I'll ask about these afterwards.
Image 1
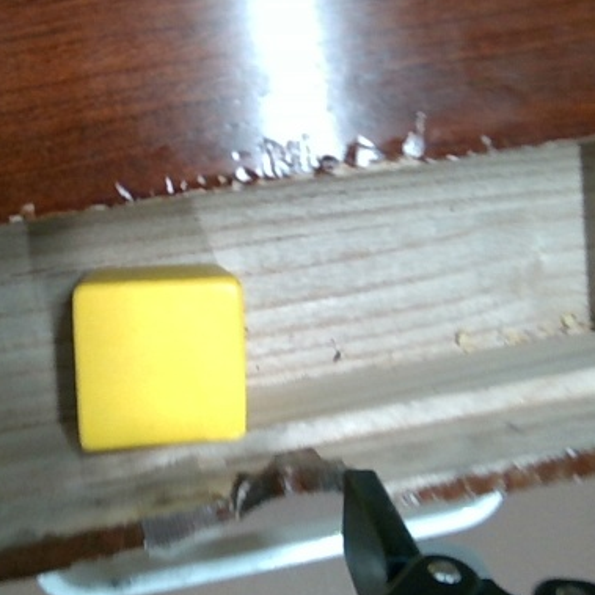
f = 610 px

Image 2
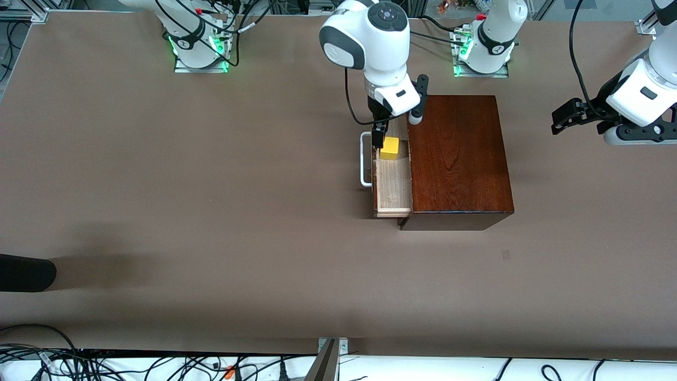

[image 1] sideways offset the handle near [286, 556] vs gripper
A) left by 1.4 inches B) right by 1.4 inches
B
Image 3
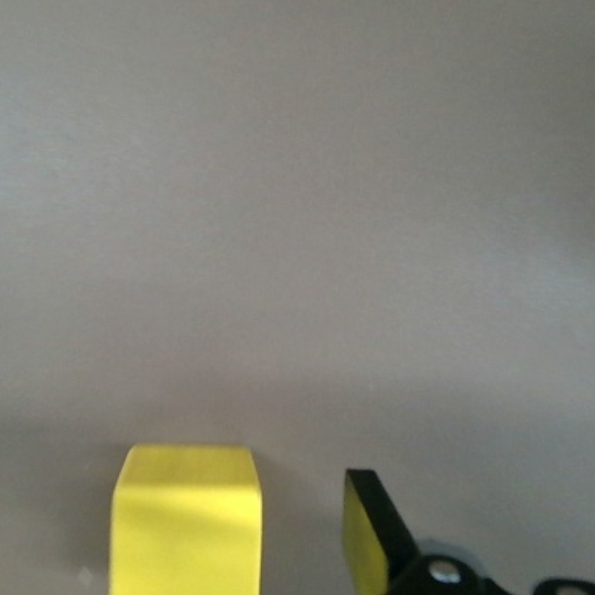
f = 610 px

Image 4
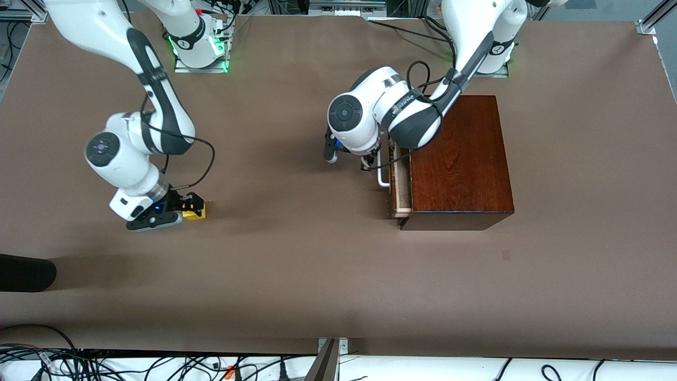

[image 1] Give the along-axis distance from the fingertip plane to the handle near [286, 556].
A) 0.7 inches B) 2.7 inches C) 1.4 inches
C
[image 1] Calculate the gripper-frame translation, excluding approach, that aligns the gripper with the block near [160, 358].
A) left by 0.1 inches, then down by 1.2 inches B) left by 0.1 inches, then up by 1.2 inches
B
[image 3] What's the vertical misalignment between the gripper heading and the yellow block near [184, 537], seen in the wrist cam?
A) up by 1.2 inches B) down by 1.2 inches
B
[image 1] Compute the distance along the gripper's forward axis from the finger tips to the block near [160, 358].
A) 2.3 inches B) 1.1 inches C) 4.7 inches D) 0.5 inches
D
